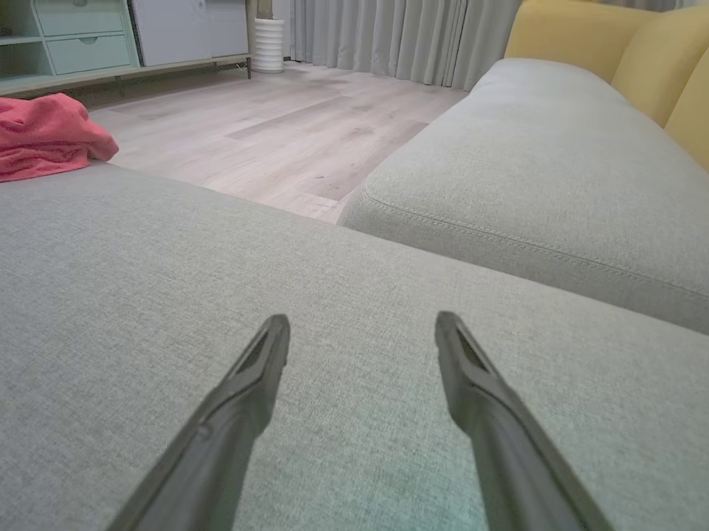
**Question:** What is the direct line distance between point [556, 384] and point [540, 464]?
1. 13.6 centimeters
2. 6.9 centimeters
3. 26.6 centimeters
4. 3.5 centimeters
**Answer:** 1

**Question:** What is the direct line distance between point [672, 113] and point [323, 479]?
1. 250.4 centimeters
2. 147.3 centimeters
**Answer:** 2

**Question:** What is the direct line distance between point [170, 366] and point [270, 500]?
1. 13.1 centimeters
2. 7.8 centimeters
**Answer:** 2

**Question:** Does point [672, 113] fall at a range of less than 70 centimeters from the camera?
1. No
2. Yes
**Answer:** 1

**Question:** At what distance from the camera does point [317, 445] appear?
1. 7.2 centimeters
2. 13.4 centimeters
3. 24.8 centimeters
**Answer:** 2

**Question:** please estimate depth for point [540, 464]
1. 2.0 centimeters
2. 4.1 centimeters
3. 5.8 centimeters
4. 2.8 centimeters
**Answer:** 3

